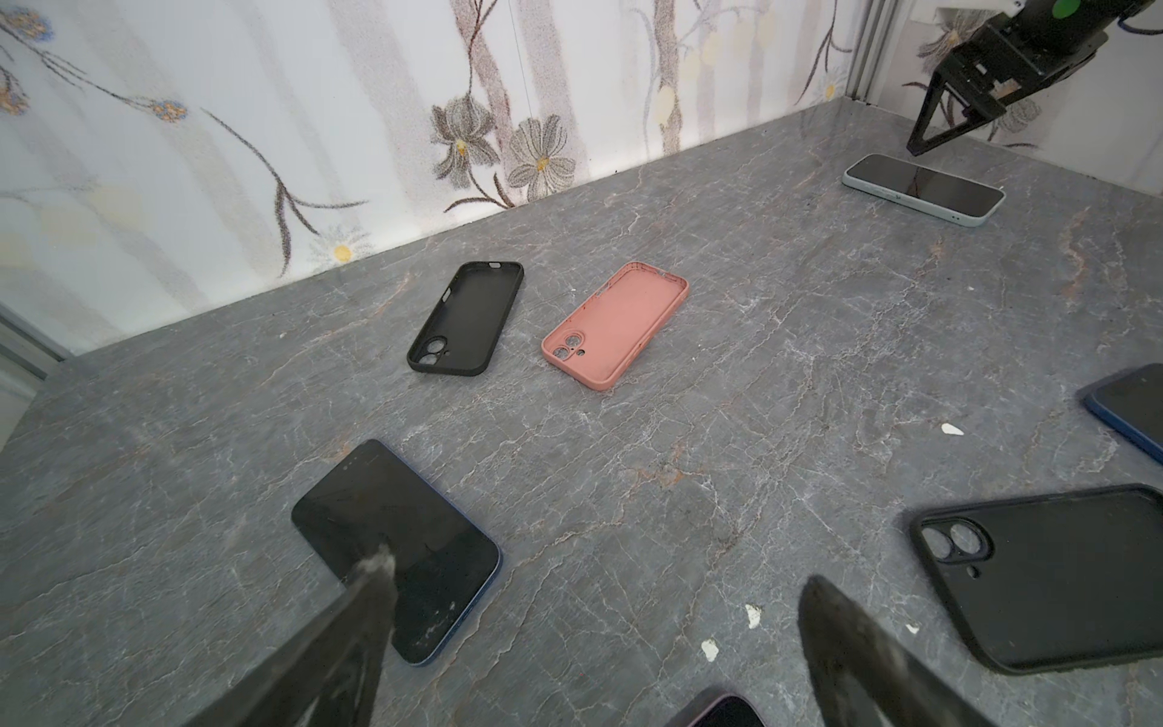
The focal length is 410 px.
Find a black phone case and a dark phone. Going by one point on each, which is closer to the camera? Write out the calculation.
Black phone case: pixel (1056, 597), depth ≈ 21.3 cm
Dark phone: pixel (369, 506), depth ≈ 27.6 cm
Compare the depths: 21.3 < 27.6
Closer to the camera: black phone case
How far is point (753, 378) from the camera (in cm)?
32.6
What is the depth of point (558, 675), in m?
0.21
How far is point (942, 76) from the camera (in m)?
0.36
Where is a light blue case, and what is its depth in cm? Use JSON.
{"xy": [959, 218], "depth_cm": 42.6}
